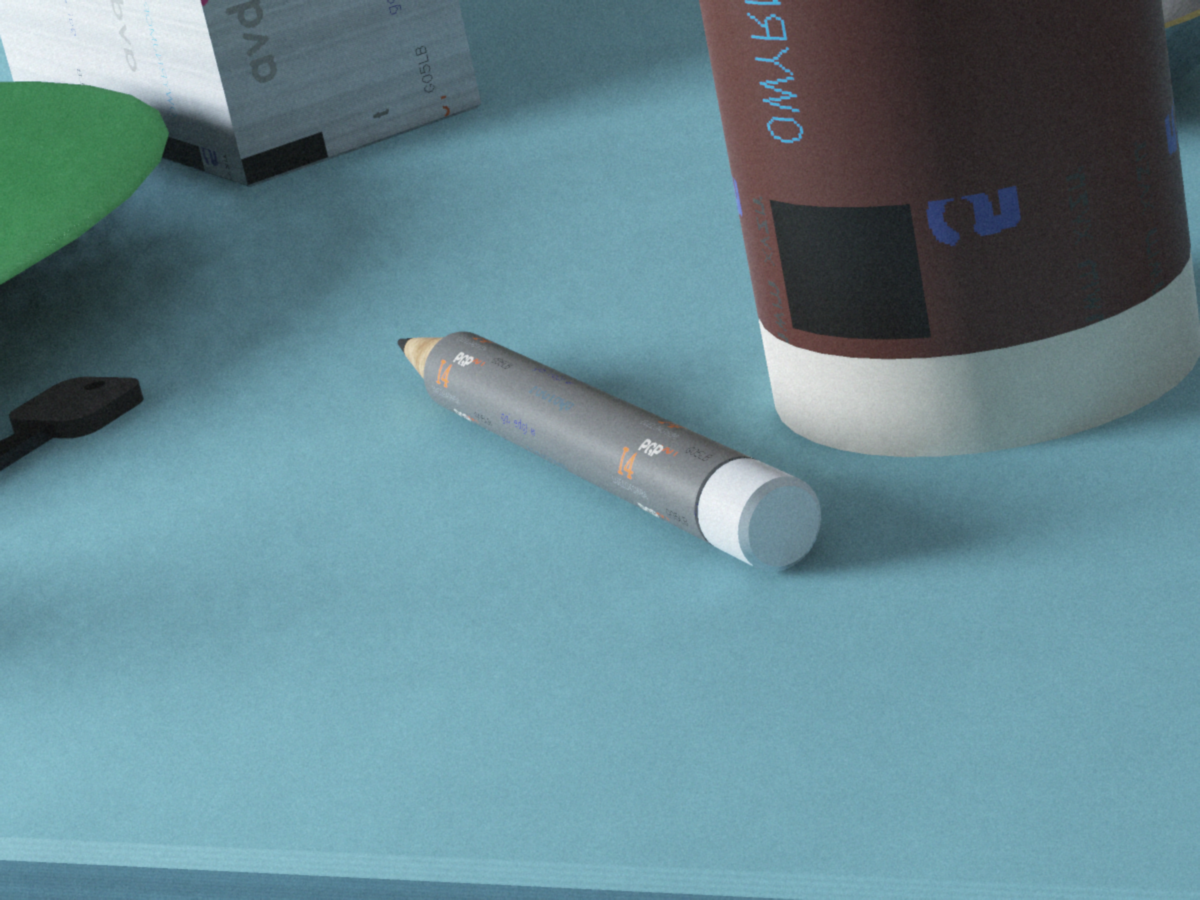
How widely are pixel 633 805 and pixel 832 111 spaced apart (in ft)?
0.35

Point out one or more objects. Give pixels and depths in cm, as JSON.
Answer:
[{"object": "key", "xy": [68, 413], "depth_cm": 45.3}]

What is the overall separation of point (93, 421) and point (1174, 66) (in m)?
0.20

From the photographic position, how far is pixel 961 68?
348 mm

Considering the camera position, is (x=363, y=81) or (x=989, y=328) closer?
(x=989, y=328)

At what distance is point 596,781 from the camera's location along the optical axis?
0.30 meters

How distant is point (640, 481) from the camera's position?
0.36m

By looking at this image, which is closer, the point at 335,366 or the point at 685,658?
the point at 685,658

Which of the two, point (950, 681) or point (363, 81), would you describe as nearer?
point (950, 681)

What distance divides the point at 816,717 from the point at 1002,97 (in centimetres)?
9.3

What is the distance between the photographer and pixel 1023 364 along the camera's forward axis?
1.194 ft

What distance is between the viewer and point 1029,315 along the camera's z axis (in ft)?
1.19

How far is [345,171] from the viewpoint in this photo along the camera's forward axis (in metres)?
0.58

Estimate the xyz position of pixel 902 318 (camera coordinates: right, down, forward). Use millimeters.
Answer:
(42, -18, 364)

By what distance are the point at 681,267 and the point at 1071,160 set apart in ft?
0.41

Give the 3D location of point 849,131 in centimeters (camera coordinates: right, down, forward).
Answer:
(3.4, -4.3, 35.5)

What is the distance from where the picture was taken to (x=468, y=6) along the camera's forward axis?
0.72m

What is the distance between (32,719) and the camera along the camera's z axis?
0.35 meters
